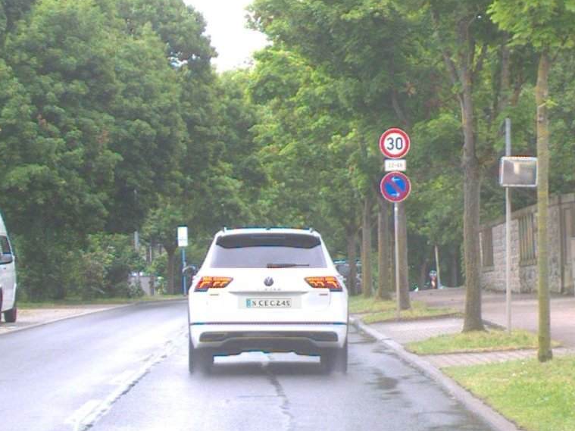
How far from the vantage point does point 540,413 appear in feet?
65.4

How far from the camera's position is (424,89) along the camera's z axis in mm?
53845

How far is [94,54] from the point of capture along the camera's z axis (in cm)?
7971

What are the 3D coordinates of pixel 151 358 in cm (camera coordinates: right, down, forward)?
(-156, 163, 2971)

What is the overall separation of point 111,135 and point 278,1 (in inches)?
1035

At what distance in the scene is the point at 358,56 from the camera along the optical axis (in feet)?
178

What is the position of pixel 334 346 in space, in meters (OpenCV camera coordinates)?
(0.51, 1.43, 28.36)

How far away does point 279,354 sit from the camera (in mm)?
27917

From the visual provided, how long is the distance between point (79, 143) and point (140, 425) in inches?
2297

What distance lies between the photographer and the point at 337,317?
2837cm

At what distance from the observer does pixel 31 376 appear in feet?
86.8

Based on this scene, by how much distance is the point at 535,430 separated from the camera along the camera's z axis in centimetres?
1903

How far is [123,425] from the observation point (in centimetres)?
1970

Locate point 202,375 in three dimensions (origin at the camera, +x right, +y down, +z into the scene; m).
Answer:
(-0.87, 1.62, 26.53)

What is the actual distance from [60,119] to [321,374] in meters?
51.9
